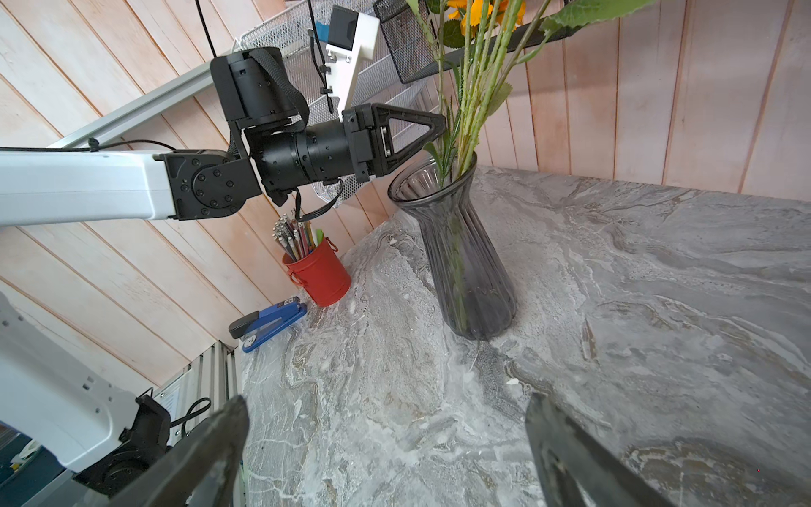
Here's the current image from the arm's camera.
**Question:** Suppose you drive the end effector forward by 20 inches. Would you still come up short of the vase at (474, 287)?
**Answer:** no

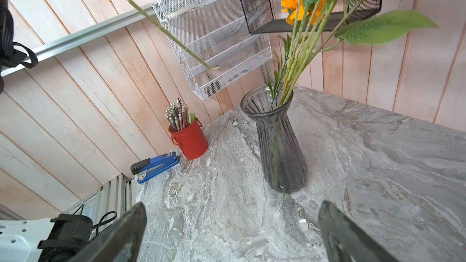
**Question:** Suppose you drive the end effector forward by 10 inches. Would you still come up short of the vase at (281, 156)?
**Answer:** no

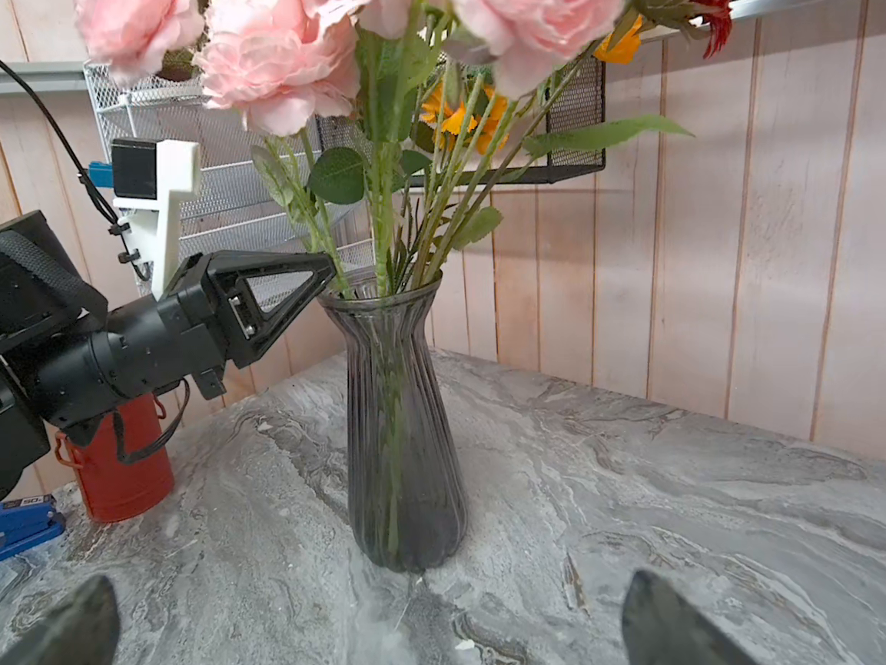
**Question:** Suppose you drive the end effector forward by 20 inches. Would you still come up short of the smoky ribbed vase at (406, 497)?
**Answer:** no

